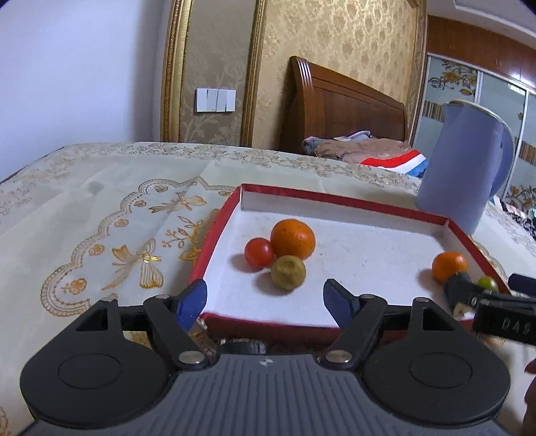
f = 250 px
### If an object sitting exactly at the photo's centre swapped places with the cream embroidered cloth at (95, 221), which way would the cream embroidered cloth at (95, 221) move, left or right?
Right.

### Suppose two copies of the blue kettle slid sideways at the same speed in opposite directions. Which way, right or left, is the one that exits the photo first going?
Right.

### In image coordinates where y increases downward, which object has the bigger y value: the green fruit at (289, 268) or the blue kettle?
The green fruit.

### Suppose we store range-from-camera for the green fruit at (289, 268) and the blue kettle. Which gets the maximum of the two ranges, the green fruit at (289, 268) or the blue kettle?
The blue kettle.

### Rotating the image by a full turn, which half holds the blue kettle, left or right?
Right.

